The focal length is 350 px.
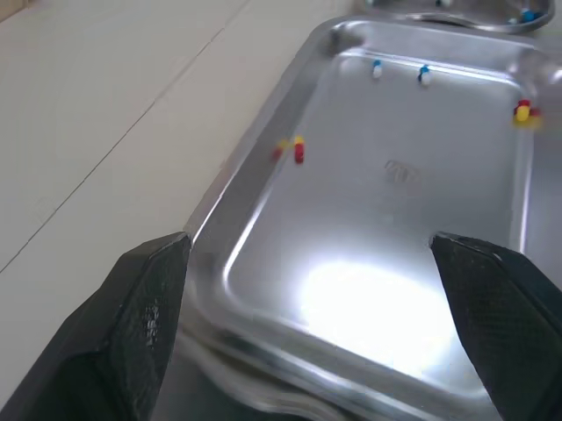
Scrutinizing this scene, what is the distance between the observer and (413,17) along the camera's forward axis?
0.337 metres

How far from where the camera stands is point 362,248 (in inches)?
8.37

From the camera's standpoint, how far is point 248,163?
23.8 cm

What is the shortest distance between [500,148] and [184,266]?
0.793ft

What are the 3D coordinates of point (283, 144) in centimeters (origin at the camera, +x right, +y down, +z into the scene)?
(-0.1, -5.1, 26.4)

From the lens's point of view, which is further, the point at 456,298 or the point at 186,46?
the point at 186,46

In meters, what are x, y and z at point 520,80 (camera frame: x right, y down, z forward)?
(0.188, -0.105, 0.275)

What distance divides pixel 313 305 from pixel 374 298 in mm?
35

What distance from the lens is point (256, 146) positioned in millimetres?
245

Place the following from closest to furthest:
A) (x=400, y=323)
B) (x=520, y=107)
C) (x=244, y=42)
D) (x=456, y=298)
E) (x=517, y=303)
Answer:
(x=517, y=303)
(x=456, y=298)
(x=400, y=323)
(x=520, y=107)
(x=244, y=42)

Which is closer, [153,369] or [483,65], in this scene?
[153,369]

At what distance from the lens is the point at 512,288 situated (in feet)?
0.221

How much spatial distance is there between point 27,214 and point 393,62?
32.2 centimetres

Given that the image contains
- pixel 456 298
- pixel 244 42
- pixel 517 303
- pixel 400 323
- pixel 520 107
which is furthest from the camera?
pixel 244 42

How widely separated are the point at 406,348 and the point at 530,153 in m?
0.164

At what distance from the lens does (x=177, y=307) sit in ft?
0.288

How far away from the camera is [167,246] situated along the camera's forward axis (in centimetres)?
8.3

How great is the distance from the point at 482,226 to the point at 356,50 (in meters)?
0.199

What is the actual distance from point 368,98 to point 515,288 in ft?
0.806

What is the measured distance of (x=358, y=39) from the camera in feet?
1.034

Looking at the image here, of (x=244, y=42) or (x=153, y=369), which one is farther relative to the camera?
(x=244, y=42)

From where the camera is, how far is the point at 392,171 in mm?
243

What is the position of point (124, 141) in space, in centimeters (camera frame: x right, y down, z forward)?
(-13.3, -5.7, 28.4)
